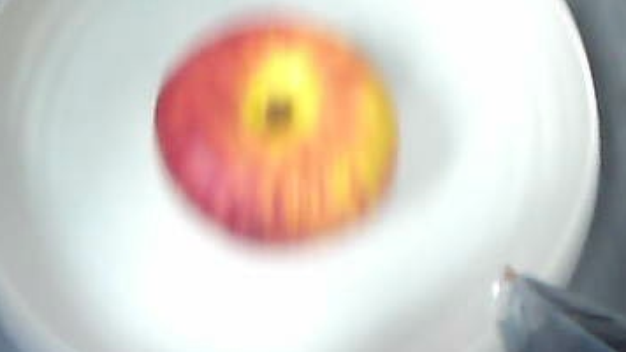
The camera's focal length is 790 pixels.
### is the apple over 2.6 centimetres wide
Yes.

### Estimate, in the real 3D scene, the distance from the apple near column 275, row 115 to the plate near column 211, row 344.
~9 centimetres

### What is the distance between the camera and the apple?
Its depth is about 20 centimetres.

